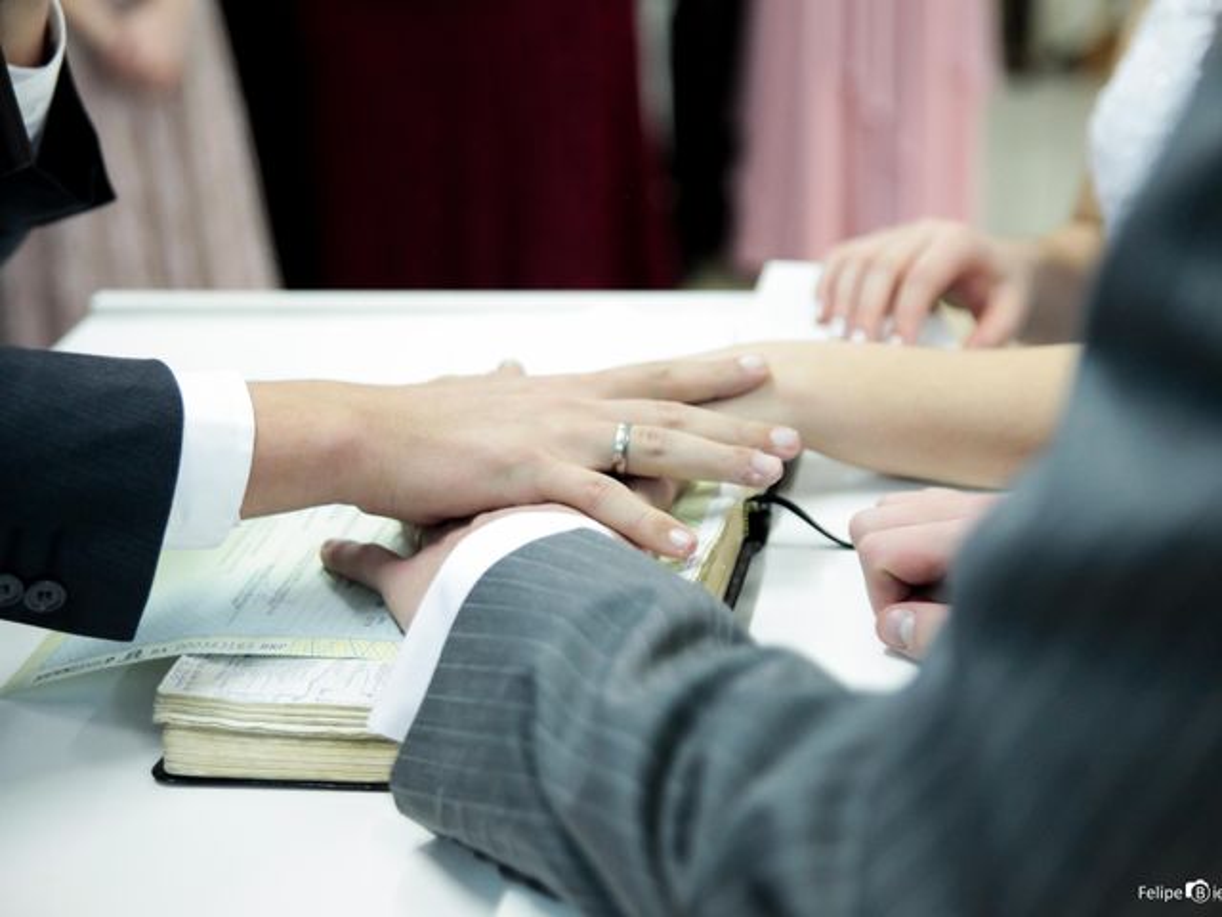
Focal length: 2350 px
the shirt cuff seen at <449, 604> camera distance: 75.4cm
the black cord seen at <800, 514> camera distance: 90.6cm
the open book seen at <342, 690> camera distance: 77.9cm
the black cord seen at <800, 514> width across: 0.3cm
